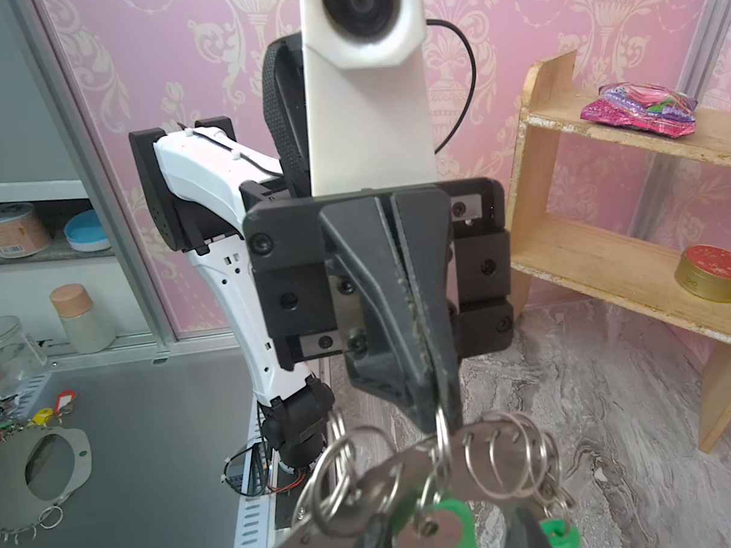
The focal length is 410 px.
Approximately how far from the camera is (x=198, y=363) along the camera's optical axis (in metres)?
0.822

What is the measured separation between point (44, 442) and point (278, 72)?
0.727 m

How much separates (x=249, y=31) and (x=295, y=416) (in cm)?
50.3

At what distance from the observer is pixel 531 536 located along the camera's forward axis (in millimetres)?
74

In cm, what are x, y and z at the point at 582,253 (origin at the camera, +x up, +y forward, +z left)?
(3.4, 63.8, -37.1)

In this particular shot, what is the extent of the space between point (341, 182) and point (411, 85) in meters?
0.042

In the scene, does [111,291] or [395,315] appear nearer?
[395,315]

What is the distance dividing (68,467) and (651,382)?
0.955 metres

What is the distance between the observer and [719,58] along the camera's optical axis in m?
0.649

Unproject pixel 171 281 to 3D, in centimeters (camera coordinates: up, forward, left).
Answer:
(-1.6, 82.4, 33.4)

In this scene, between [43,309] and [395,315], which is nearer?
[395,315]

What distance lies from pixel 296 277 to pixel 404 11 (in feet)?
0.301

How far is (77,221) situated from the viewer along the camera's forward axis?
86.7 cm

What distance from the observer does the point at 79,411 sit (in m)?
0.756

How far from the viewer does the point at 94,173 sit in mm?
708

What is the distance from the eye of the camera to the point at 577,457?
57.5 centimetres

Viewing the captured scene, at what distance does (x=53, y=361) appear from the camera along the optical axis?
856mm

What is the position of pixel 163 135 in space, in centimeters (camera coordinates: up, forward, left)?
(11.7, 43.0, 17.7)

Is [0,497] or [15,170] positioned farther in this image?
[15,170]

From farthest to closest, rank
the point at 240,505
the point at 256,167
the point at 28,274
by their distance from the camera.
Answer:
the point at 28,274
the point at 240,505
the point at 256,167

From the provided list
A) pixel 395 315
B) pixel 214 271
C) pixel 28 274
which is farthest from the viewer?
pixel 28 274

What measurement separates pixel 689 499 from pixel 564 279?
1.169ft

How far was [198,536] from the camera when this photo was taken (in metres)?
0.566
